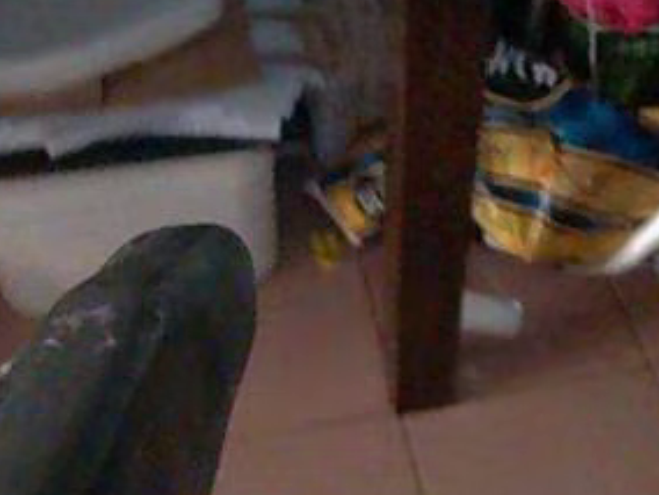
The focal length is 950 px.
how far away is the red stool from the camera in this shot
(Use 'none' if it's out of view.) none
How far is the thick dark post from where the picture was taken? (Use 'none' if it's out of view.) About 602 mm.
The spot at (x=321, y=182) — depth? About 1045 mm.
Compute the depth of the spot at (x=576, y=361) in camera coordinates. About 962 mm.
